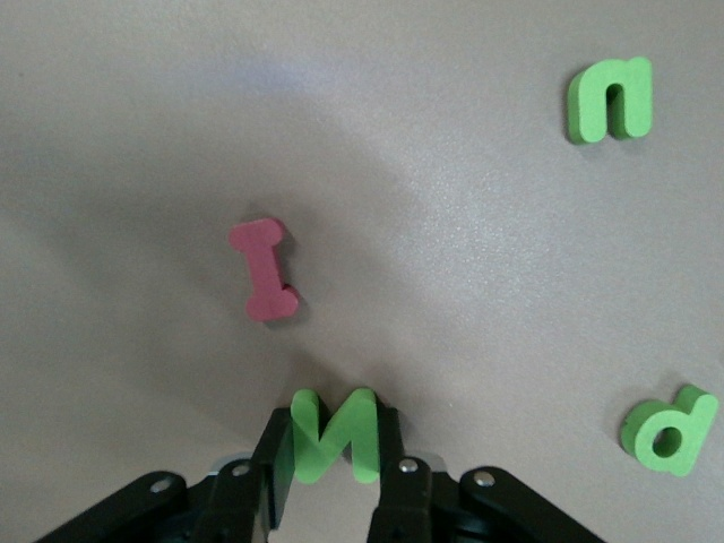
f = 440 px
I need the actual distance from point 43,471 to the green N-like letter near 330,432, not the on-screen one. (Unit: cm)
10.4 centimeters.
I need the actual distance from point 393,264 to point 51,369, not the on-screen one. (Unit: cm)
12.2 centimeters.
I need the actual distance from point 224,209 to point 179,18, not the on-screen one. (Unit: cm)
5.9 centimeters.
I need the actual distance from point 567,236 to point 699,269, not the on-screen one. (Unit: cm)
5.0 centimeters.
